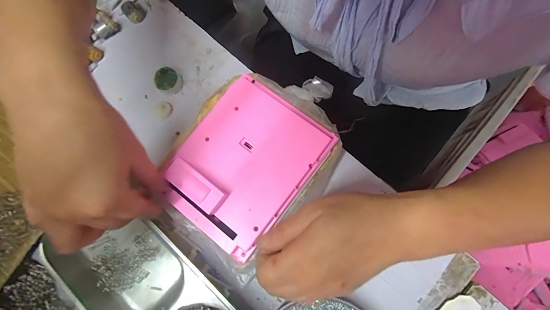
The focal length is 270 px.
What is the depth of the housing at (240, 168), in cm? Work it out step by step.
Endpoints: (290, 103), (195, 225)
Physical size ≈ 15.6 cm
Size in pixels = √((290 - 195)² + (225 - 103)²) = 155 px
Distance = focal length · physical size / size in pixels = 270 · 15.6 / 155 = 27.2 cm
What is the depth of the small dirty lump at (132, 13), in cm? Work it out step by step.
Endpoints: (124, 2), (142, 21)
Physical size ≈ 3.7 cm
Size in pixels = √((142 - 124)² + (21 - 2)²) = 26 px
Distance = focal length · physical size / size in pixels = 270 · 3.7 / 26 = 38.4 cm
